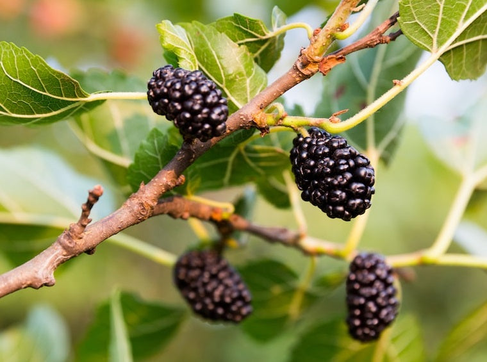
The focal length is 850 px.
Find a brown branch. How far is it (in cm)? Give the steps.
Pixel: (242, 225)
Edges: (157, 202), (338, 252)
Span in the image = √((338 - 157)² + (252 - 202)²) = 188 px
Actual span ≈ 5.5 cm
Distance = focal length · actual span / span in the image = 850 · 5.5 / 188 = 24.9 cm
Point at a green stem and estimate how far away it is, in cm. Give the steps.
Pixel: (452, 218)
Edges: (433, 259), (472, 177)
Span in the image = √((472 - 433)² + (259 - 177)²) = 91 px
Actual span ≈ 2.7 cm
Distance = focal length · actual span / span in the image = 850 · 2.7 / 91 = 25.2 cm
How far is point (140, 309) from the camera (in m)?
0.280
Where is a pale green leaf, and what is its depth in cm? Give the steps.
Pixel: (226, 64)
Edges: (190, 23), (254, 95)
Span in the image = √((254 - 190)² + (95 - 23)²) = 96 px
Actual span ≈ 2.3 cm
Distance = focal length · actual span / span in the image = 850 · 2.3 / 96 = 20.4 cm
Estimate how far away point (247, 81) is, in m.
0.205
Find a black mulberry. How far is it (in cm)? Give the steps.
Pixel: (332, 174)
Edges: (298, 134), (364, 211)
Span in the image = √((364 - 298)² + (211 - 134)²) = 101 px
Actual span ≈ 2.3 cm
Distance = focal length · actual span / span in the image = 850 · 2.3 / 101 = 19.4 cm
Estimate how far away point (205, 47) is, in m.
0.203
